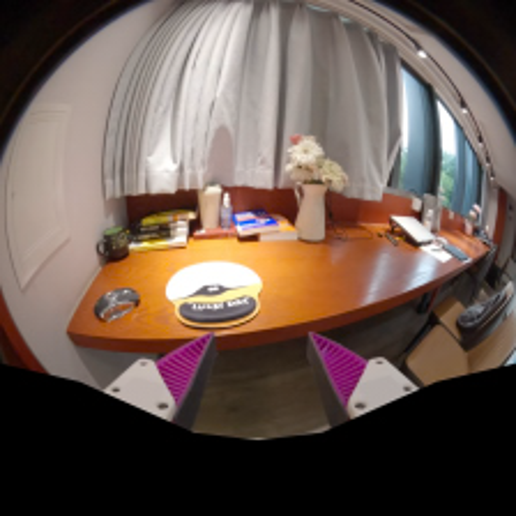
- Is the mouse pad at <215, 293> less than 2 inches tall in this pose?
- Yes.
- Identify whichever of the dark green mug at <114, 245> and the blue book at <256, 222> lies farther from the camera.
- The blue book.
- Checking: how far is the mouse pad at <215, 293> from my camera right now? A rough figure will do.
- 18 inches.
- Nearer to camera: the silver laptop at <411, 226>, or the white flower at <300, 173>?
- The white flower.
